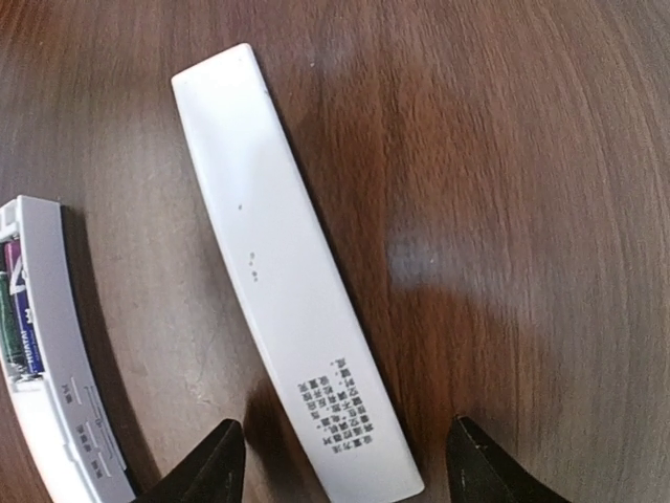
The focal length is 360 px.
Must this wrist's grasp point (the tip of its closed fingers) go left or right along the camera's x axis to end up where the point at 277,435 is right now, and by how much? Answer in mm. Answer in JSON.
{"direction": "left", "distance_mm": 21}

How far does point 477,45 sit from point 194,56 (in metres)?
0.10

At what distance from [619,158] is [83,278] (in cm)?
19.3

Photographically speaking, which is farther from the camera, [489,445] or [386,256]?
[386,256]

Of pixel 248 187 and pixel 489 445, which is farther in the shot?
pixel 248 187

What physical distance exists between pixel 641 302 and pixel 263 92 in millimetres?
146

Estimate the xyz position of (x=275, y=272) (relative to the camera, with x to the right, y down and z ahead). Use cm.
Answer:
(-1.7, 0.6, 9.5)

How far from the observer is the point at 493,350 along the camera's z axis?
0.10 m

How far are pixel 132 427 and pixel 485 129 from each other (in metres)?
0.15

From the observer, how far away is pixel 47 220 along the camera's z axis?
0.09 m

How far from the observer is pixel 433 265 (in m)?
0.10

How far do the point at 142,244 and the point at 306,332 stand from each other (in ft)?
0.19

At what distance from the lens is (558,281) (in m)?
0.10

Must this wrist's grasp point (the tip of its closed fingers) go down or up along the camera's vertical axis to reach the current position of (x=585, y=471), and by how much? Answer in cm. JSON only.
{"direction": "down", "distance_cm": 2.8}

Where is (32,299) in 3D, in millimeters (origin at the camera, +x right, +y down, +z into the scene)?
(-94, 15, 80)

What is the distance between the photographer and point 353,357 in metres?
0.09

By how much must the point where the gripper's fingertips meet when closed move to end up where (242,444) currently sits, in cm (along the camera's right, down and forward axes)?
(-3.0, 0.3, -0.1)

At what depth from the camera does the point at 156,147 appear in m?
0.10

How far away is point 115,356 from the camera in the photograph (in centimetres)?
9.9

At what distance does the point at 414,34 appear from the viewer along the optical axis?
100mm

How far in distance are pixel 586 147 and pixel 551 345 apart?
6.7 centimetres

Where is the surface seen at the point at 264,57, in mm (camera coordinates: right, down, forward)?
(-25, -62, 102)

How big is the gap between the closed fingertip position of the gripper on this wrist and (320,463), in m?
0.01

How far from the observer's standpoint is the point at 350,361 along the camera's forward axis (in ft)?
0.31

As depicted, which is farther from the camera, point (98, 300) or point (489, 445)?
point (98, 300)
